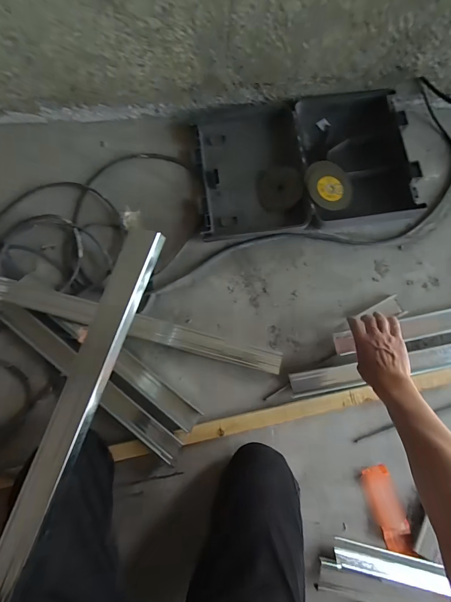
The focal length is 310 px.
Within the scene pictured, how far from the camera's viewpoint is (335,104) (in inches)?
30.37

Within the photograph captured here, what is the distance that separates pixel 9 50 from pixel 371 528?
115.8 cm

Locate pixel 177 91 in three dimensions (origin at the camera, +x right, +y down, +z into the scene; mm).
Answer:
(-111, -488, 724)

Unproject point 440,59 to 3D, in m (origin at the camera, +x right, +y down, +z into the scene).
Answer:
(0.451, -0.505, 0.651)

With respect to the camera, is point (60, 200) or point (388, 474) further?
point (60, 200)

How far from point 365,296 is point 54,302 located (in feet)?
2.237

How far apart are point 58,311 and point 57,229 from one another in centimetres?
19.9

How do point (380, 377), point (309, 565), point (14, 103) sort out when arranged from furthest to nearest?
point (14, 103) > point (309, 565) > point (380, 377)

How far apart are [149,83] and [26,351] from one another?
653 millimetres

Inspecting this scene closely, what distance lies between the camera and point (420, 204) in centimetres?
68.2

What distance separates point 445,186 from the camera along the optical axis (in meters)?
0.735

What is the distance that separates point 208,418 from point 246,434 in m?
0.087

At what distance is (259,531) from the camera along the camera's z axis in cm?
48.1

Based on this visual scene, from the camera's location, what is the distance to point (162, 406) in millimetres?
647

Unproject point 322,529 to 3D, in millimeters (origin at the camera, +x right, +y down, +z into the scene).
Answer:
(192, 452, 615)

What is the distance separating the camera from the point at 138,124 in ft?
2.496

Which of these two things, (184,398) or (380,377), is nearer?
(380,377)

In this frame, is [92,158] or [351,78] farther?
[92,158]

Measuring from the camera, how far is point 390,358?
1.738 ft

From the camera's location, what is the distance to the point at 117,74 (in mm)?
657

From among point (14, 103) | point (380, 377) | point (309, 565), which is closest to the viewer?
point (380, 377)

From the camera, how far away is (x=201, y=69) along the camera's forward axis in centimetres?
66.4

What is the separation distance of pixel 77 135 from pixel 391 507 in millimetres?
1088
